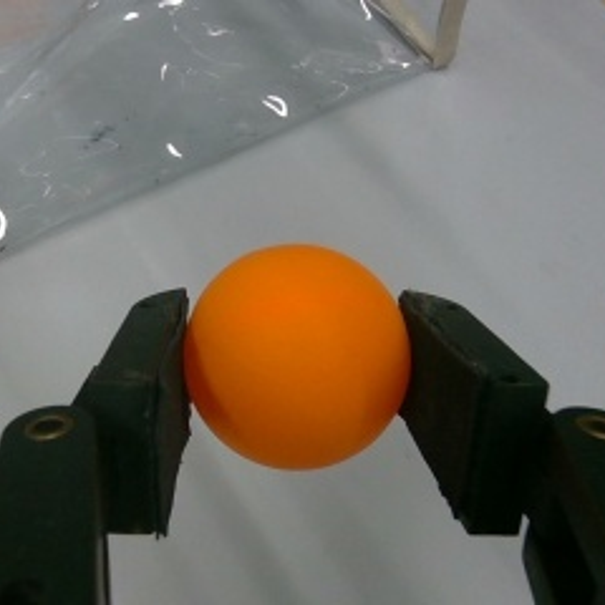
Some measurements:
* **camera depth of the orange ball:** 2.8in.
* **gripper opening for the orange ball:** 1.4in.
